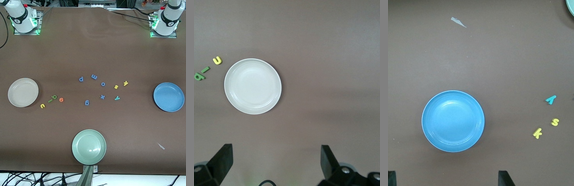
end effector approach offset of the blue plate at (453, 120):
398 millimetres
